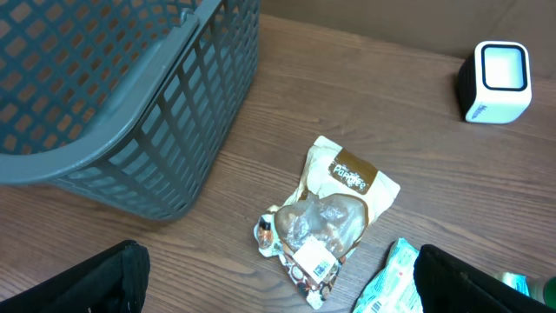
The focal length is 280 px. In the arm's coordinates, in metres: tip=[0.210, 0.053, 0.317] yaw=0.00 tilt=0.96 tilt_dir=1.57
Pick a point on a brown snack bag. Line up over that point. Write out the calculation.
Brown snack bag: pixel (307, 230)
Where the gripper would land: (275, 299)
Offset right in the image ≈ 0.044 m
Offset up in the image ≈ 0.084 m
Image right, in the arm's axes = (cos(yaw), sin(yaw)) = (cos(0.00), sin(0.00)) = (1.000, 0.000)
Image up, in the arm's axes = (-sin(yaw), cos(yaw)) = (0.000, 1.000)
Move = offset right × image right + offset up × image up = 0.044 × (1.000, 0.000) + 0.084 × (0.000, 1.000) = (0.044, 0.084) m
New position = tip + move = (0.210, 0.053) + (0.044, 0.084) = (0.254, 0.137) m
Length of the move = √(0.044² + 0.084²) = 0.095 m
Lined up before the move (within 0.02 m)? 0.095 ≥ 0.02, so no
